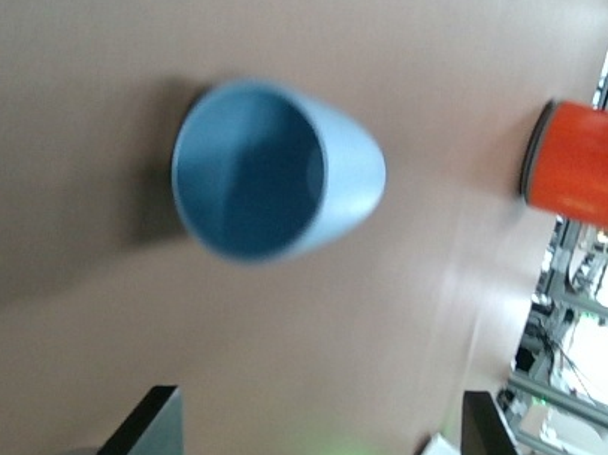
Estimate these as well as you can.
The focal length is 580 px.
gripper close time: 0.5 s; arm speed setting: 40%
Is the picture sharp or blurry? Somewhat blurry
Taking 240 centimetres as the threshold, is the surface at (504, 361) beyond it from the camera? No
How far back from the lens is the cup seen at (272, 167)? 30.7 centimetres
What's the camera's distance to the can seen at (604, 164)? 78.1 centimetres
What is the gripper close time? 0.5 s
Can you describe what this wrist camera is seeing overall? A blue cup-like container, with its open end facing the camera, is on a plain brownish surface, and a red-orange object with a dark rim is at the right edge. Dark gripper fingers show along the bottom. Metal framing and cables are visible in the background on the right.
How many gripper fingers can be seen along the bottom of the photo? Two gripper fingers can be seen.
